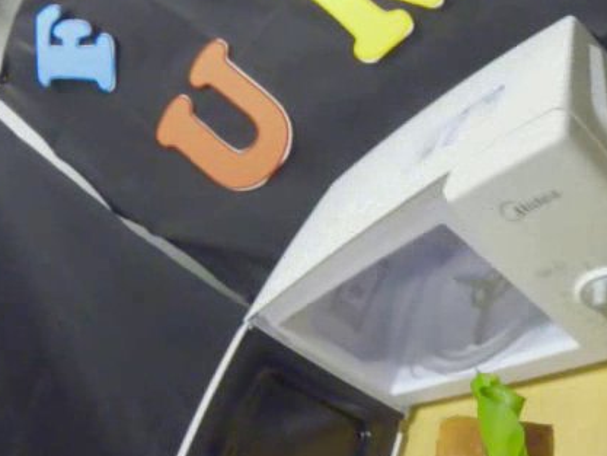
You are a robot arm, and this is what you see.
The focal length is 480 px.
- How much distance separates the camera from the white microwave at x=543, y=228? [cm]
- 22 centimetres.
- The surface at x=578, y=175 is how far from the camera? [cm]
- 19 centimetres.
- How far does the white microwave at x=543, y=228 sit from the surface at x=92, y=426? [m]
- 1.34 metres.
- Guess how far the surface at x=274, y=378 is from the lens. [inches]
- 19 inches.
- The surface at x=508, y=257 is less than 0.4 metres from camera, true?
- Yes.
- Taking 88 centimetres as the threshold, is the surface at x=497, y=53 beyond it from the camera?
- No.
